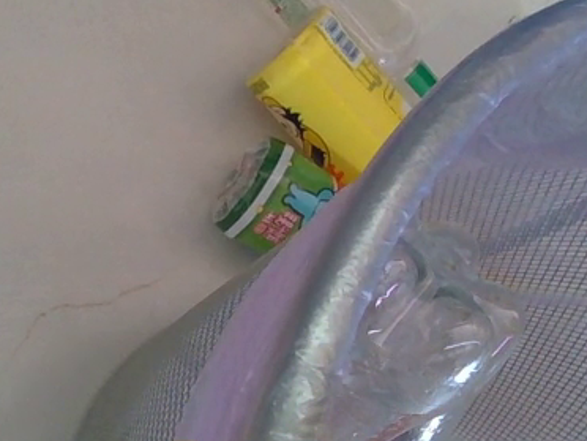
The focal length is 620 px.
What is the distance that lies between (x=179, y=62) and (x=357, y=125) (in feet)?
0.41

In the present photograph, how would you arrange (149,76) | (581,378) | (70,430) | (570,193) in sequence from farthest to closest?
(149,76) → (70,430) → (581,378) → (570,193)

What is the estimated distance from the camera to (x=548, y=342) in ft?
0.75

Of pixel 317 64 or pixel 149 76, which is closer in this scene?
pixel 317 64

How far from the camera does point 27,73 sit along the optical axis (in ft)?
1.14

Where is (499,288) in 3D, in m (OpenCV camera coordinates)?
(0.069, 0.023, 0.220)

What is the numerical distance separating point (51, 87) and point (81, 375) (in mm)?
167

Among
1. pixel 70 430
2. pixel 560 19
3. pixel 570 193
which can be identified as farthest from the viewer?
pixel 70 430

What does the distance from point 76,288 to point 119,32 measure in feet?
0.54

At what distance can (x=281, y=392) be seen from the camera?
7.1cm

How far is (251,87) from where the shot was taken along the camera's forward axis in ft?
1.24

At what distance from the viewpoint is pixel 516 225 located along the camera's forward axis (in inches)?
8.23

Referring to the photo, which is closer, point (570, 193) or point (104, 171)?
point (570, 193)

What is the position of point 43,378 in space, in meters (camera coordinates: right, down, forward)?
(-0.130, 0.082, 0.306)

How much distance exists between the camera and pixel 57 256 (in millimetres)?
327

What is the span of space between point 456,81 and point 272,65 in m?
0.27

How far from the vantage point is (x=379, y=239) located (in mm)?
83

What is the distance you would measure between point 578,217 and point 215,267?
0.21m

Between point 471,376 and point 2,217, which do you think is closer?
point 471,376

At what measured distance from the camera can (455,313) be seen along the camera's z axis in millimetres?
212

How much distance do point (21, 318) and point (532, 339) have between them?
24.0cm

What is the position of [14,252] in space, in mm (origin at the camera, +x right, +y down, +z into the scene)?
(-149, 17, 317)

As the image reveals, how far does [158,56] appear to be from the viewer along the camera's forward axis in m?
0.39
